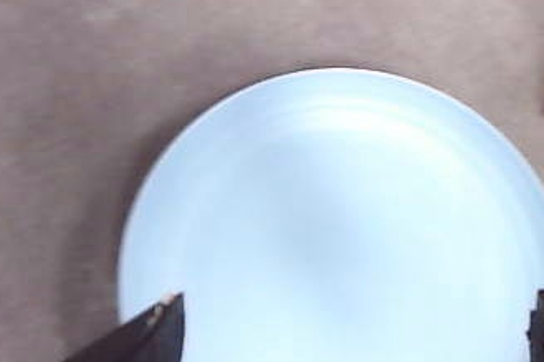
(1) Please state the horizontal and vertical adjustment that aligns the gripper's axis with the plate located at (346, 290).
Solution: 0.6 cm left / 10.6 cm down
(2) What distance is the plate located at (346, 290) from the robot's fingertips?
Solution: 22.2 cm
